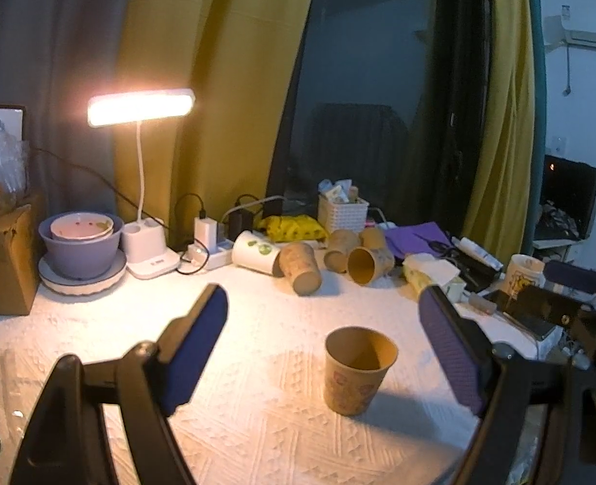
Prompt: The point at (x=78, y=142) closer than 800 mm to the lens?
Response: Yes

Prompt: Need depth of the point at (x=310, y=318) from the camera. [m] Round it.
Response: Roughly 0.45 m.

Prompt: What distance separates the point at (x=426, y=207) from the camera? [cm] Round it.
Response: 122 cm or so.

